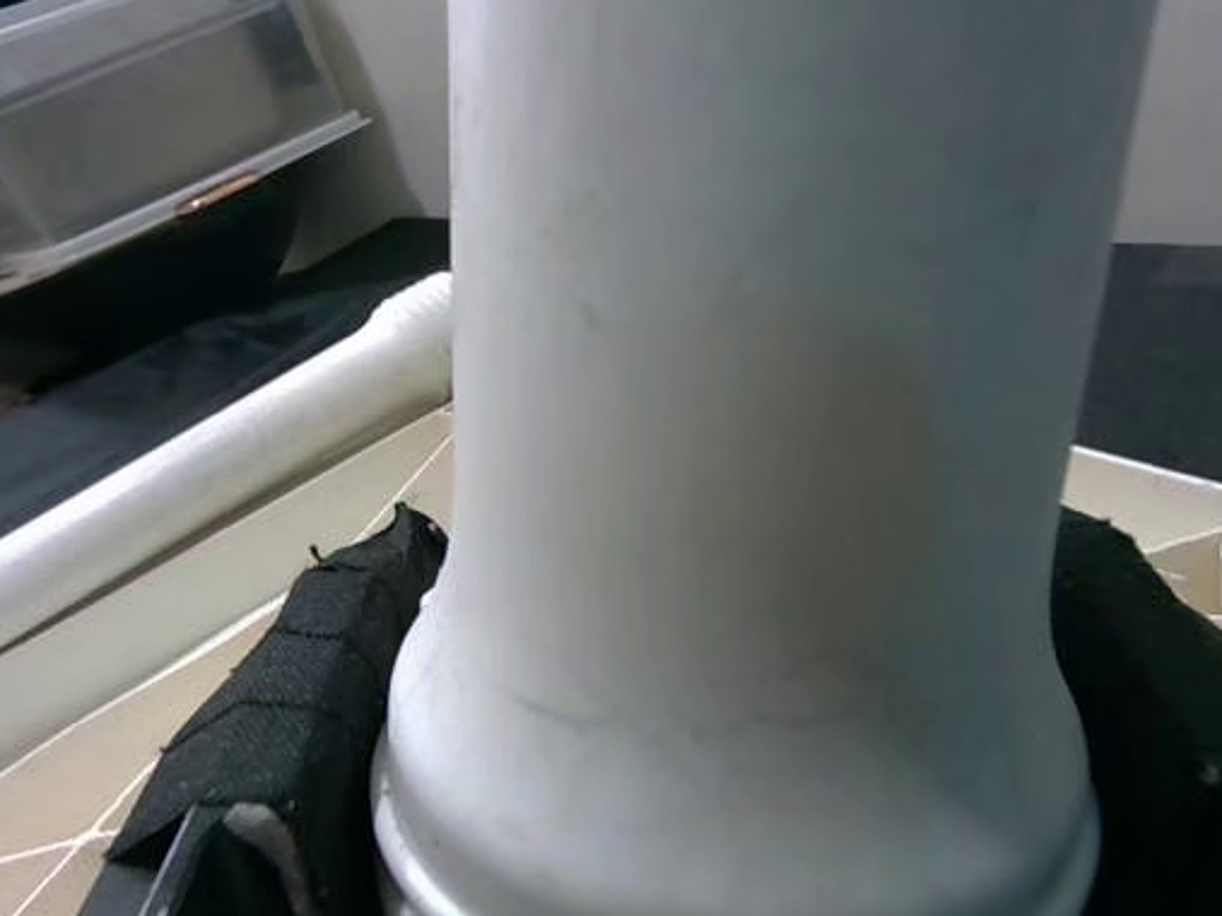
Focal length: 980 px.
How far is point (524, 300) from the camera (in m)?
0.061
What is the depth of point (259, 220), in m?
0.705
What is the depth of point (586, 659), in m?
0.058
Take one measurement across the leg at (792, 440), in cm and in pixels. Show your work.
Real span ≈ 4.1 cm
Edges: (456, 412), (1063, 463)
Span in pixels = √((1063 − 456)² + (463 − 412)²) = 609 px
